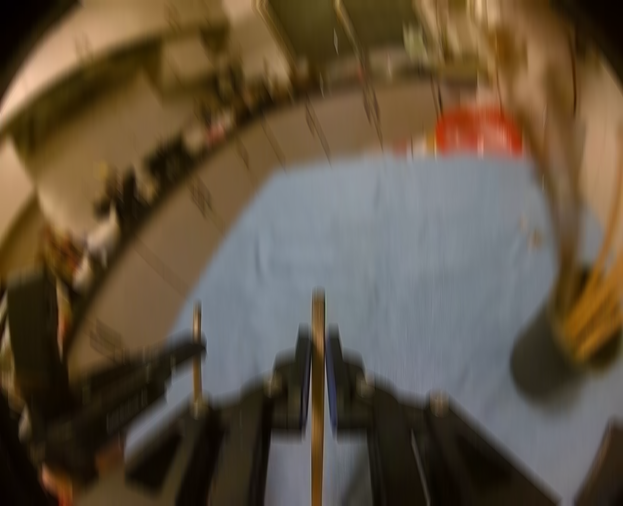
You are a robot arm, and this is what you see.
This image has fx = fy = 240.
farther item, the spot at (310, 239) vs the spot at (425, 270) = the spot at (310, 239)
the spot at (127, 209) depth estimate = 77 cm
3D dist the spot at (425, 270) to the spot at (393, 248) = 5 cm
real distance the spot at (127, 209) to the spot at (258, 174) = 84 cm
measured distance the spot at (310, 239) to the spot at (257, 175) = 122 cm
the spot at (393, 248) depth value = 29 cm
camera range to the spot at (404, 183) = 36 cm
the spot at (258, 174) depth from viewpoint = 138 cm
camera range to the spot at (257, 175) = 137 cm
